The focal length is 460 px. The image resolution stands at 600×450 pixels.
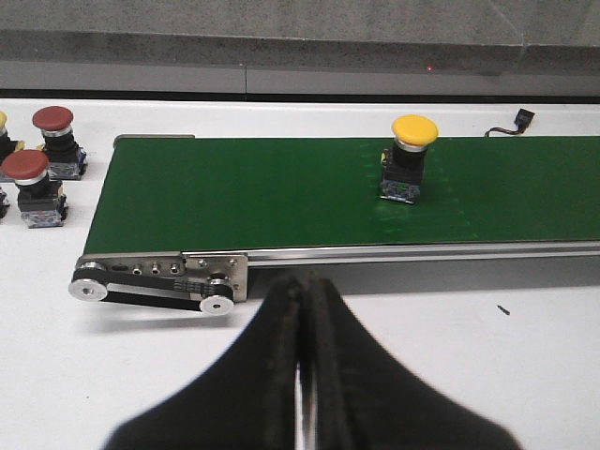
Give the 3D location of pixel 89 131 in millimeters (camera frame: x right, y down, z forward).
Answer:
(-263, -92, 579)

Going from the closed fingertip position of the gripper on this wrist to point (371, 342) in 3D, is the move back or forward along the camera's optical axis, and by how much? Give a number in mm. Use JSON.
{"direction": "back", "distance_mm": 35}

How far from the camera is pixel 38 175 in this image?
0.425 meters

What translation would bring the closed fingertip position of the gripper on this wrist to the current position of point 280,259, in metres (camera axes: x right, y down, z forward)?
(-0.017, 0.012, 0.271)

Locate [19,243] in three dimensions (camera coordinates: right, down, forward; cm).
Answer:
(-27.2, 3.6, 45.0)

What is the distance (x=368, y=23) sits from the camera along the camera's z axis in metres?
0.640

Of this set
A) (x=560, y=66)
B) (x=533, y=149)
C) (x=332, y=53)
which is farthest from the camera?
(x=560, y=66)

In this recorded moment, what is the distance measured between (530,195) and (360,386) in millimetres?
445

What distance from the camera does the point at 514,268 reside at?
479 millimetres

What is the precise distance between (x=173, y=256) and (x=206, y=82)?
345mm

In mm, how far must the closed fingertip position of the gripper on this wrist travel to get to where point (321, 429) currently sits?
44

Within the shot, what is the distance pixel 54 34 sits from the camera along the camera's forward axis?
0.562 metres

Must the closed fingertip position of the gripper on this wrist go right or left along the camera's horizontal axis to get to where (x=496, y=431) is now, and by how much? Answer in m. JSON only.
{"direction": "right", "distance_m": 0.023}

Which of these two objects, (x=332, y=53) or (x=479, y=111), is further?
(x=479, y=111)

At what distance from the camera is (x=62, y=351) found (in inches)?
14.91

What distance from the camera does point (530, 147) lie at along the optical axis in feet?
1.664

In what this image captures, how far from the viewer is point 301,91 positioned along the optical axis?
0.664 meters

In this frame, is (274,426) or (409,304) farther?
(409,304)

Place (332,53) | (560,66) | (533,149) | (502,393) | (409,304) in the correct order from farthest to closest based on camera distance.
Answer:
(560,66), (332,53), (533,149), (409,304), (502,393)

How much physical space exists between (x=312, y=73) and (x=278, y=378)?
2.009 feet

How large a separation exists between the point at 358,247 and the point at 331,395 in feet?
1.083

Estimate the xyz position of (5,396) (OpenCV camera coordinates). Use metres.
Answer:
(-0.222, 0.143, 0.350)

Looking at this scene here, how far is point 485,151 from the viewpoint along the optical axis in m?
0.496

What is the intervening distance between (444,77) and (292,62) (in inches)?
8.80

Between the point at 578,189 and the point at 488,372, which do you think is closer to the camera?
the point at 488,372

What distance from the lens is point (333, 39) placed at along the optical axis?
1.967 ft

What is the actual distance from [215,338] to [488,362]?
23.7 centimetres
